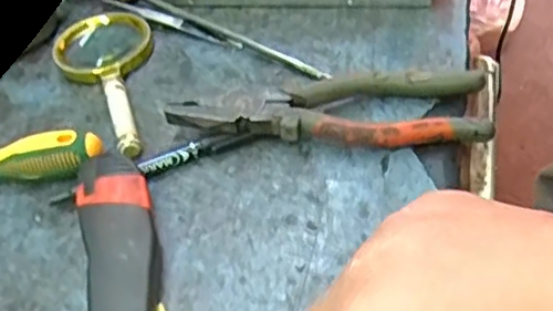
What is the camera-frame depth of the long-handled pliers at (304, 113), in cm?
43.3
